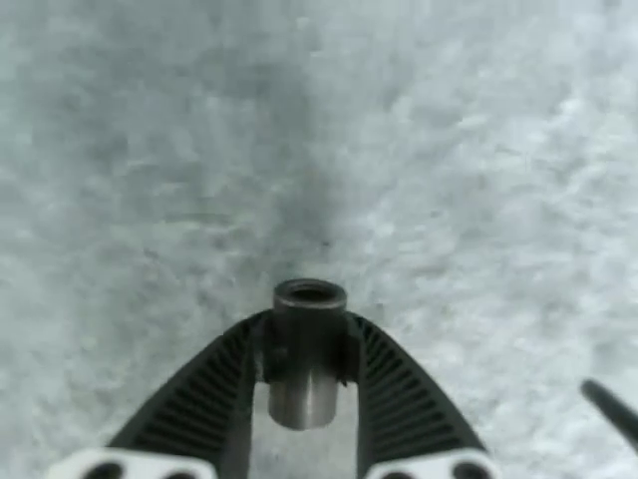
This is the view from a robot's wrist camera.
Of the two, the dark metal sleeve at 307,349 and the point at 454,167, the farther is the point at 454,167.
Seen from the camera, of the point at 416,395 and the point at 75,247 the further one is the point at 75,247.
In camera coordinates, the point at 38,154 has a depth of 13.7 centimetres.
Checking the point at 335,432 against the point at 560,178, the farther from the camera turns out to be the point at 335,432.
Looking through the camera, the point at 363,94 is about 13.0 centimetres away.
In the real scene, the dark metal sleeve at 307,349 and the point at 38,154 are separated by 10.2 centimetres, point to point.
